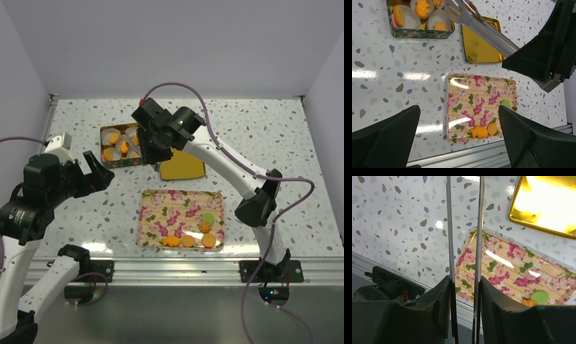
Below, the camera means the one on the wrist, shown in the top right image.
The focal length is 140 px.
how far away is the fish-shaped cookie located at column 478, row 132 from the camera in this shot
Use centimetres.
44.7 cm
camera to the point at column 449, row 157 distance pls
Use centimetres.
41.0 cm
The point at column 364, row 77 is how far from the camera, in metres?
0.330 m
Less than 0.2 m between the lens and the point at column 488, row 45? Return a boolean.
false
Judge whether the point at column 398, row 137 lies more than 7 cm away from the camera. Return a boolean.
true
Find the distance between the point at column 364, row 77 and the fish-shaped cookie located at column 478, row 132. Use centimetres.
35.8 cm
